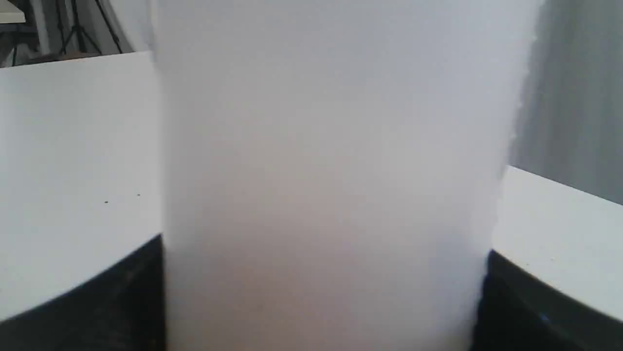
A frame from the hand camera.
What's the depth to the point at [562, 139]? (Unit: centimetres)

About 86.0 cm

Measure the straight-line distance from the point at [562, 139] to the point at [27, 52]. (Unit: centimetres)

About 268.1 cm

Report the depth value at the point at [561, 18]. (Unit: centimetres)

About 82.6 cm

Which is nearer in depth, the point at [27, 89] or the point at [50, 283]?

The point at [50, 283]

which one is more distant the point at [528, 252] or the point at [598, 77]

The point at [598, 77]

